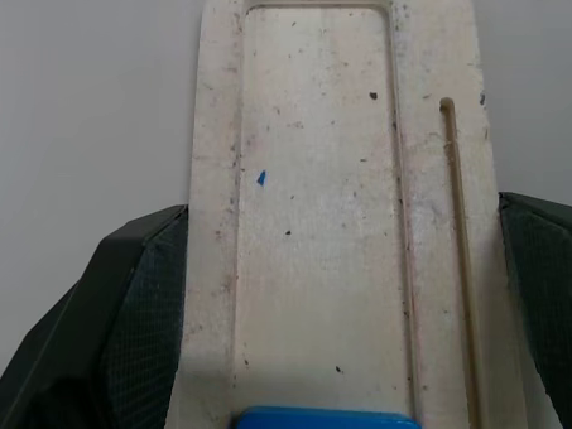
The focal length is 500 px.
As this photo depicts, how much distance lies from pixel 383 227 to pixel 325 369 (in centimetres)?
2.9

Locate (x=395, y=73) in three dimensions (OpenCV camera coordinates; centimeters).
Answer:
(2.4, -3.0, 10.5)

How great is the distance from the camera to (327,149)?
0.339ft

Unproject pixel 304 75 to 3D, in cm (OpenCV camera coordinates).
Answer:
(0.4, -3.1, 10.7)

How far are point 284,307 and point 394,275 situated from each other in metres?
0.022

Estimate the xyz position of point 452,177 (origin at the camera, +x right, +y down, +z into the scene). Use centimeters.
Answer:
(3.4, -0.8, 9.9)

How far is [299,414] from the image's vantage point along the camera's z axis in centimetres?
8.6

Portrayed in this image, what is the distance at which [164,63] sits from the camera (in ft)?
0.354

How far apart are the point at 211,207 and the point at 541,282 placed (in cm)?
6.2

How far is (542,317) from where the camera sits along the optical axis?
8.4cm

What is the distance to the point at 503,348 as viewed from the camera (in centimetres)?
8.9

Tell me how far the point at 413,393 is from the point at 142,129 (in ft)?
0.244

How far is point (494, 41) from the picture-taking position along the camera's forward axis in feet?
0.348

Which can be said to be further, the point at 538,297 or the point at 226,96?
the point at 226,96

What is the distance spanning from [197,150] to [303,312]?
0.039 metres

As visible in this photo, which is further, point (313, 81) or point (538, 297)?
point (313, 81)

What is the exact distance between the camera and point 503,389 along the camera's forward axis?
8.8 centimetres

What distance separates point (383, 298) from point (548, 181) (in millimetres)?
41

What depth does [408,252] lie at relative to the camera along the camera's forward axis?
9.6 cm

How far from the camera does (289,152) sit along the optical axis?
104 millimetres
